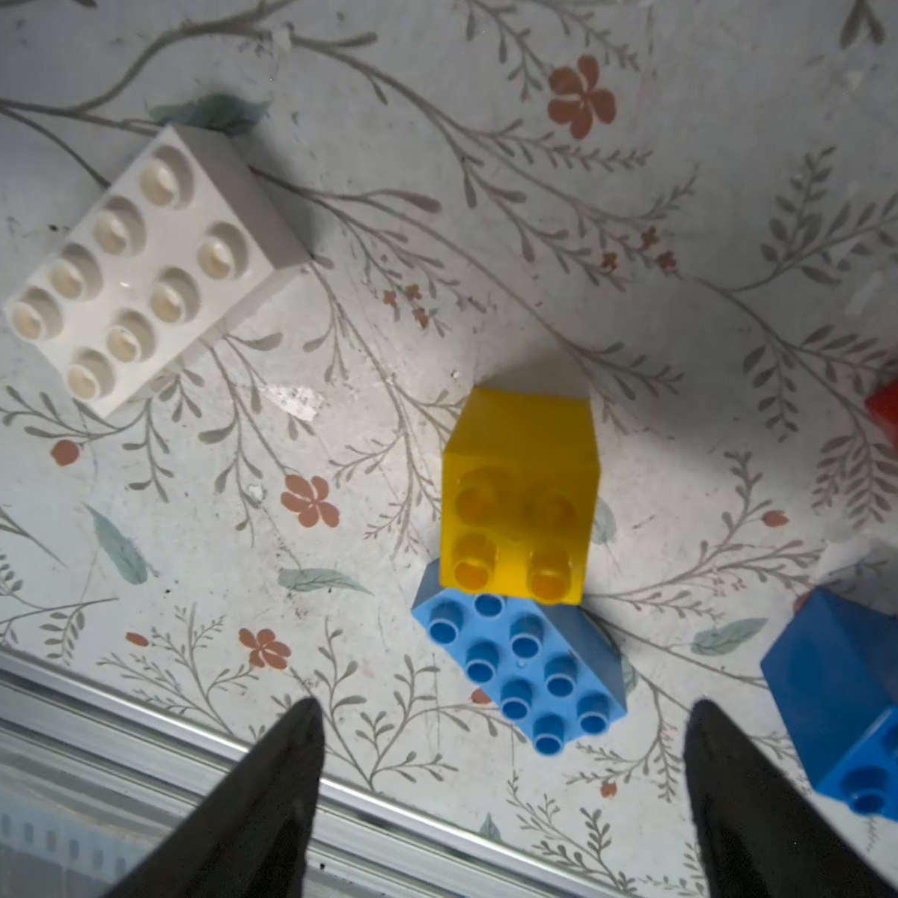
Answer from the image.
Question: Is the gripper's aim off from the yellow square brick at <517, 498> by more than 5 cm? Return a boolean.
Answer: false

Question: Is it true that advancing the gripper 5 cm would make its fingertips undershoot the yellow square brick at <517, 498>? Return a boolean.
Answer: false

Question: For moving the yellow square brick at <517, 498> to the light-blue oblong brick at <524, 668>, state the direction in the image: up or down.
Answer: down

Question: Is a 1.8 cm forward movement of the gripper going to undershoot the light-blue oblong brick at <524, 668> with the fingertips? Return a boolean.
Answer: true

